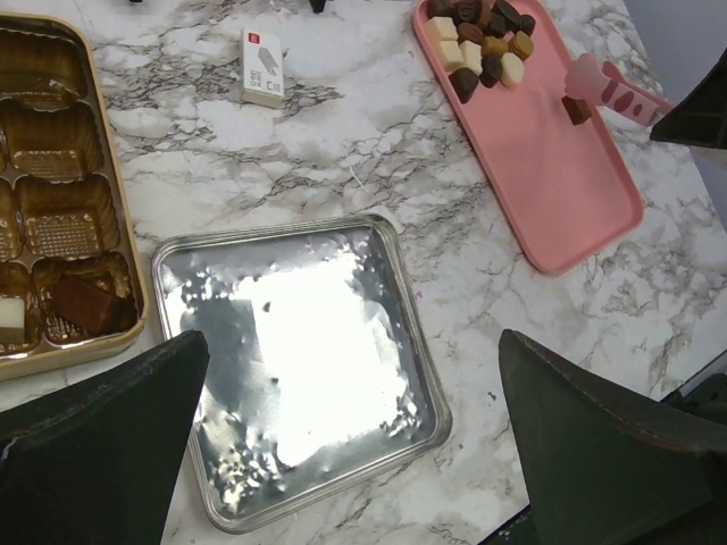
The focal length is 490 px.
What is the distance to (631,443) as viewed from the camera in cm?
7.4

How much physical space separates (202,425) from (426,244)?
0.747ft

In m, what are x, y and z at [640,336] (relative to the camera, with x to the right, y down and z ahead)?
(0.303, 0.070, 0.529)

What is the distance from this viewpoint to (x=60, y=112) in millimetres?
272

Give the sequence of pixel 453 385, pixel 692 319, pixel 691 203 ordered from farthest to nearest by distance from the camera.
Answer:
pixel 691 203
pixel 692 319
pixel 453 385

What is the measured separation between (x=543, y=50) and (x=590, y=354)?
36.0 centimetres

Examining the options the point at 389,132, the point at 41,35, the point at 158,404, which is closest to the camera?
the point at 158,404

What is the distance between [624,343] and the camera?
51.3 centimetres

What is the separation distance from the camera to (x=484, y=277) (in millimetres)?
444

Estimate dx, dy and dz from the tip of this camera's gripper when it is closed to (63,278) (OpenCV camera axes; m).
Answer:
(-0.155, -0.017, 0.113)

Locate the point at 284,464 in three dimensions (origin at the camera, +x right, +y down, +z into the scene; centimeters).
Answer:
(-5.1, 12.4, 31.6)

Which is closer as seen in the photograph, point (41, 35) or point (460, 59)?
point (41, 35)

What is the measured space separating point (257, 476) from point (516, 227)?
1.039 ft

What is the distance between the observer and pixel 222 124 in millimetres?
362

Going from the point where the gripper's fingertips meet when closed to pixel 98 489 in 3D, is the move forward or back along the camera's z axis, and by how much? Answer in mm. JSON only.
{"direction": "back", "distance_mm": 59}

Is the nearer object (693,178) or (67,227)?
(67,227)

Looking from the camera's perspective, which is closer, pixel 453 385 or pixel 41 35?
pixel 41 35

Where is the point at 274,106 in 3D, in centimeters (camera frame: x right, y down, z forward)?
(-6.9, -12.9, 38.3)

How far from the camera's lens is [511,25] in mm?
539

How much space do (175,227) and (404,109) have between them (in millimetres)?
238

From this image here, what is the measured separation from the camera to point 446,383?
1.291 feet

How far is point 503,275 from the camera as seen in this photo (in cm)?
45.6

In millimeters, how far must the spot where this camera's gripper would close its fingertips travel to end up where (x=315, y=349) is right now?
203

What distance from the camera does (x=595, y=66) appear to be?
0.496m

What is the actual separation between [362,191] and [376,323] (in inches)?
4.34

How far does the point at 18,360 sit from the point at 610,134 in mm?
612

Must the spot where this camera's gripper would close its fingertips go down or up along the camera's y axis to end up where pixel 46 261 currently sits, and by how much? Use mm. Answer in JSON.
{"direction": "up", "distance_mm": 26}
